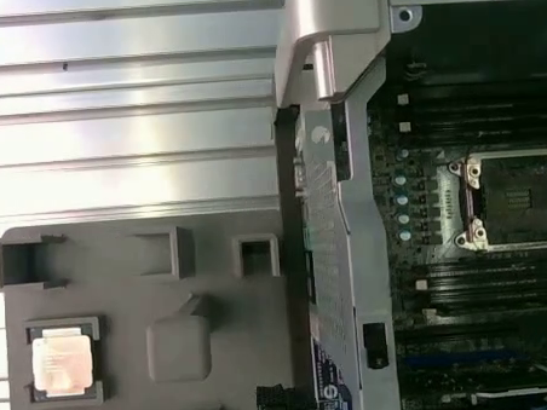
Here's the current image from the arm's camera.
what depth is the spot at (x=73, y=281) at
Its depth is about 35.7 cm.
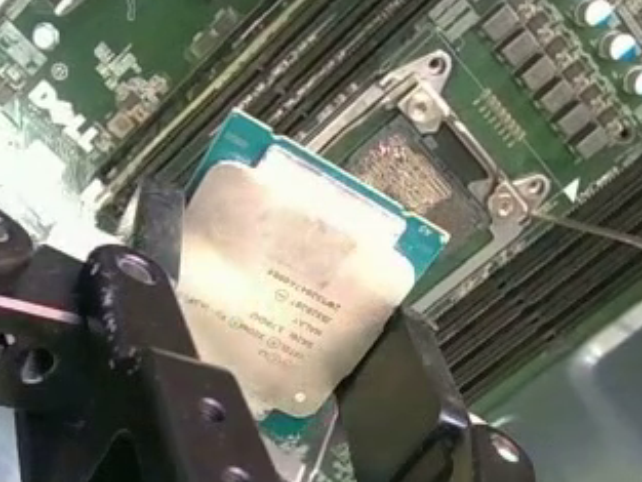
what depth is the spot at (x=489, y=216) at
Its depth is about 29.3 cm.
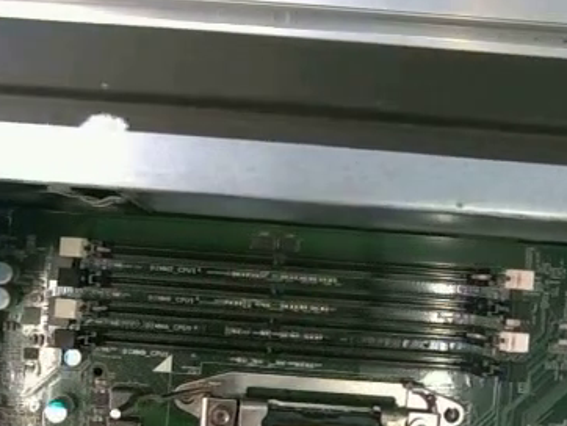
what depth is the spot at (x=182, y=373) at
Its depth is about 21.5 cm.
